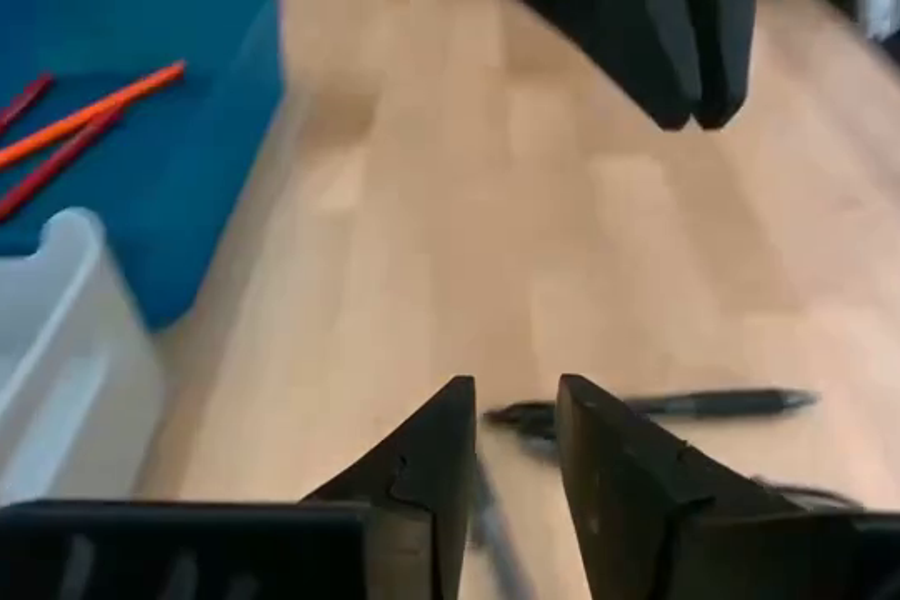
Is the orange pencil located at (169, 74) outside the sphere of radius 0.22 meters centered on the gripper fingertips?
yes
so is the red pencil located at (65, 155) within 0.69 meters of the fingertips in a straight line or what?
yes
On which side of the white plastic bin located at (47, 377) do the gripper's jaws appear in the photo, left or right?
right
On screen, must the white plastic bin located at (47, 377) move down or up to reach the orange pencil located at (169, 74)?
up
If the orange pencil located at (169, 74) is the reference, is the white plastic bin located at (47, 377) closer to the camera or farther away?
closer
